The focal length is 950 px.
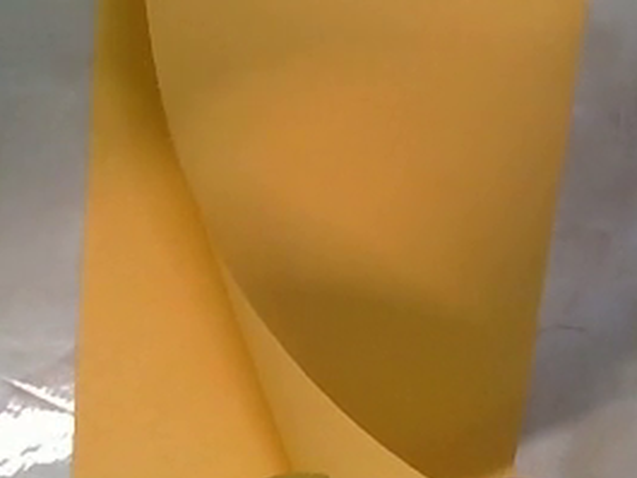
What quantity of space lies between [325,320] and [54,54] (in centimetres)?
6.4

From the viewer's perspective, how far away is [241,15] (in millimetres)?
133

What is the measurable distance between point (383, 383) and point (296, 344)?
0.077ft

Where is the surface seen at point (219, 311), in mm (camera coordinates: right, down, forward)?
(-15, 11, 147)

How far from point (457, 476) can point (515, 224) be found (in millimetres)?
54

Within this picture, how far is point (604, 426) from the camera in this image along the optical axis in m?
0.22

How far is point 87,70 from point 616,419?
15.8 cm

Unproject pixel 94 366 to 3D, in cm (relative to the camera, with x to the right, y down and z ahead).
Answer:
(-3.1, 1.8, 13.8)

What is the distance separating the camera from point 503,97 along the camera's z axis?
6.68 inches

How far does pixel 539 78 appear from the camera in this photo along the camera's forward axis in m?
0.17

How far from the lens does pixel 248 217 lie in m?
0.14

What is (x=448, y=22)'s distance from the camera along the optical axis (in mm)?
156

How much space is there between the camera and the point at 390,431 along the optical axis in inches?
7.02

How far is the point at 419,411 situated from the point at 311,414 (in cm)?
2.8

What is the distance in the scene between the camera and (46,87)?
12.1cm

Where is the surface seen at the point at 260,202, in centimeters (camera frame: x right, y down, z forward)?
(-0.8, -0.6, 14.5)

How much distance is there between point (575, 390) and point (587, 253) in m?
0.03

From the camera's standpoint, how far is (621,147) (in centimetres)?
19.6
